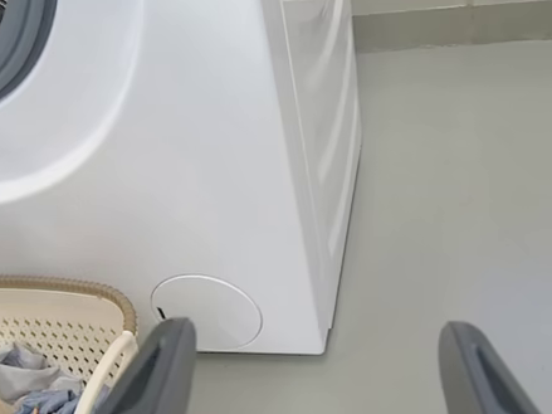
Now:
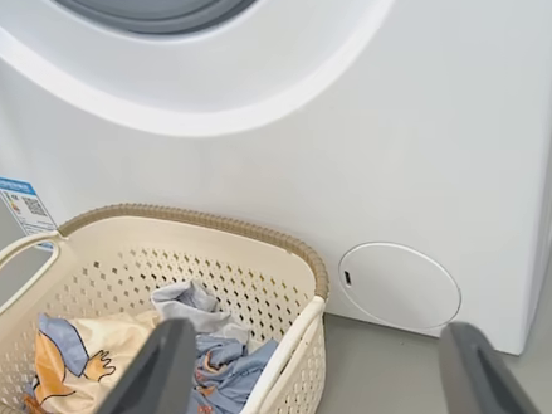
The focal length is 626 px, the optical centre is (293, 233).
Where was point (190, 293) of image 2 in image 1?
[15, 355]
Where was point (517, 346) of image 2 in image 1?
[318, 348]
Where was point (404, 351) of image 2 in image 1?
[225, 371]
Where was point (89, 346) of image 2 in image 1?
out of view
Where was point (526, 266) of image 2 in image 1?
[302, 273]
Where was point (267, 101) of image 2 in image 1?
[53, 163]
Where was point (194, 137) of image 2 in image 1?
out of view
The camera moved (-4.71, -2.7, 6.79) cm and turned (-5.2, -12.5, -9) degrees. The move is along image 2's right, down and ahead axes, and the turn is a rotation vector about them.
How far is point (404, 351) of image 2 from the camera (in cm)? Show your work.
In image 1: (225, 371)
Lens distortion: small
Corrected for the turn = (225, 371) rotated by (5.2, 12.5, 9) degrees = (346, 311)
Parallax in x = 346 - 404 = -58 px
Pixels from centre = 346 - 293 = 53 px
Depth = (focal length · move right - pixels from centre · move ahead) / parallax = (626 · (-4.71) - 53 · 6.79) / (-58) = (-2948.46 - 359.87) / (-58) = -3308.33 / (-58) = 57.0 cm
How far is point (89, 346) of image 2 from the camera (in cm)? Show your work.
In image 1: out of view, so can't triangulate
Depth ≈ 52.1 cm
